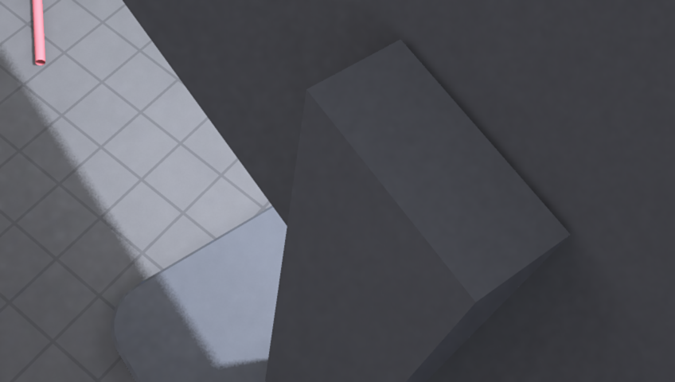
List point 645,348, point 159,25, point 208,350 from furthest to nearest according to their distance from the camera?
1. point 208,350
2. point 159,25
3. point 645,348

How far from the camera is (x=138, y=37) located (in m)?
0.496

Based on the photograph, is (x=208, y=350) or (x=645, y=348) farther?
(x=208, y=350)

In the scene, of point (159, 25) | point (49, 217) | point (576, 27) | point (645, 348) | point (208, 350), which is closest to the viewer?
point (576, 27)

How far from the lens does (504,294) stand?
0.557 feet

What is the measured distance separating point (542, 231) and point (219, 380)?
281 millimetres

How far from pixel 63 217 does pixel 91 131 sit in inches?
2.28

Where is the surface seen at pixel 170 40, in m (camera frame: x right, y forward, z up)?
(-0.071, 0.325, 0.064)

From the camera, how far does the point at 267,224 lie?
43.7 centimetres

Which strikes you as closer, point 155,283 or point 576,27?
point 576,27

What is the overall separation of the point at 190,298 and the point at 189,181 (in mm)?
77

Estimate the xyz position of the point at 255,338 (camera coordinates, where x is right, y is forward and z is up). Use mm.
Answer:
(-43, 408, -79)

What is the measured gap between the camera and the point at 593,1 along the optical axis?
117mm

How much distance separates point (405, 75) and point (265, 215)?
285 mm

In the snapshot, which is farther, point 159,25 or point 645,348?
point 159,25

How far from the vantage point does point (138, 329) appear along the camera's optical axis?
40.3cm

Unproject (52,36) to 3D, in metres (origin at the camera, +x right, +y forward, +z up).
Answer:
(-0.182, 0.489, 0.099)

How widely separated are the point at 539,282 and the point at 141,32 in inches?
15.32

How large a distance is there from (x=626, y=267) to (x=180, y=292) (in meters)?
0.307

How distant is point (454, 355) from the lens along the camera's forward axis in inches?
9.31

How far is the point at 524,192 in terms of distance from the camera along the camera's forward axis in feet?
0.503

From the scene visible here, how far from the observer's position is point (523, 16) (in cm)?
13.2

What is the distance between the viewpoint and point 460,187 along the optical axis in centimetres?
15.2
